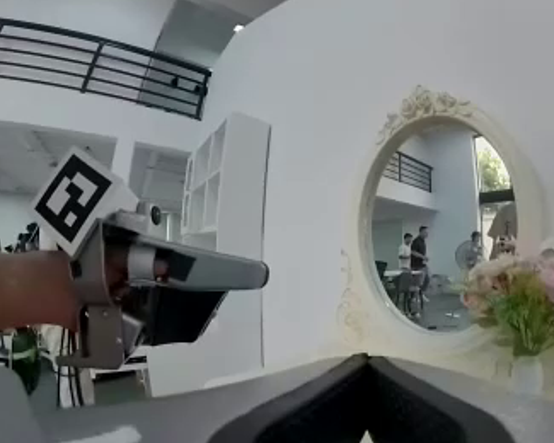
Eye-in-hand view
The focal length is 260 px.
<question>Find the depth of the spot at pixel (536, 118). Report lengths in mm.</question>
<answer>~332 mm</answer>
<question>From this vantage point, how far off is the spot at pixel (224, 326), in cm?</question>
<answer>~131.2 cm</answer>
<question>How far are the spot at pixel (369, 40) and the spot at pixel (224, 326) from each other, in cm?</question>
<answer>~144.0 cm</answer>
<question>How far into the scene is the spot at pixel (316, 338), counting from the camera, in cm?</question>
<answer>~93.2 cm</answer>
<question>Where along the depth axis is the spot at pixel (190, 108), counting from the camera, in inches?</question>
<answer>~151.2 in</answer>
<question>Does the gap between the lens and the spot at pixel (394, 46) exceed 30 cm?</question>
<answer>yes</answer>
